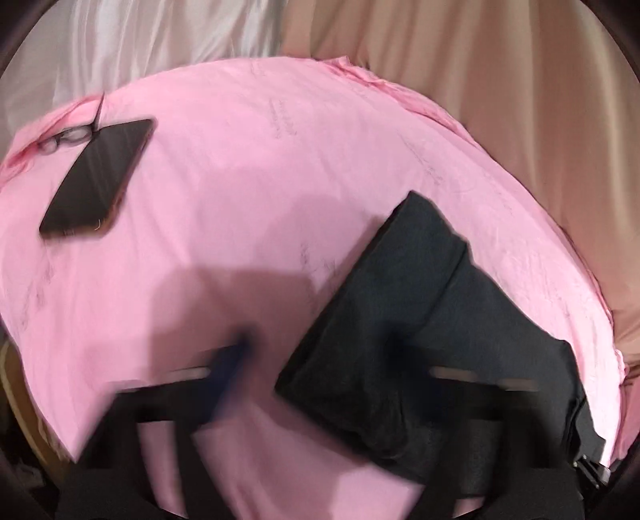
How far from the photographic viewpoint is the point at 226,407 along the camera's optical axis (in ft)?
0.307

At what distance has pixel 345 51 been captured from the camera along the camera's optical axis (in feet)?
1.319

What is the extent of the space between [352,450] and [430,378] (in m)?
0.063

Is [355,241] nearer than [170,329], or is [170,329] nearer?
[170,329]

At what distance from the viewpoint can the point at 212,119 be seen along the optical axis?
0.212 meters

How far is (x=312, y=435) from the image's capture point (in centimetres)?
9.7

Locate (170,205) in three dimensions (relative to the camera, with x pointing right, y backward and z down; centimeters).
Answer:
(-10.0, -14.3, -3.8)

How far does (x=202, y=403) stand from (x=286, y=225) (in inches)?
4.77

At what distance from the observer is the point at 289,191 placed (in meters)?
0.181

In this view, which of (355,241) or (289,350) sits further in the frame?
(355,241)

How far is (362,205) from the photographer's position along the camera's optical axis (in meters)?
0.197

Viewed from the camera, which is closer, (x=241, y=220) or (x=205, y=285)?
(x=205, y=285)

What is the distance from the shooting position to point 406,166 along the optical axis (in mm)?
270

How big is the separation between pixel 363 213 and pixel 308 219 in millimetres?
49

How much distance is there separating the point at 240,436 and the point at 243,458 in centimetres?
1.1

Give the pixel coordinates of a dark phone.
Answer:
(98, 176)

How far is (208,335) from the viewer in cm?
11.0

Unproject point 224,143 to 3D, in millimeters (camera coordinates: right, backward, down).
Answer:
(-84, -193, -107)
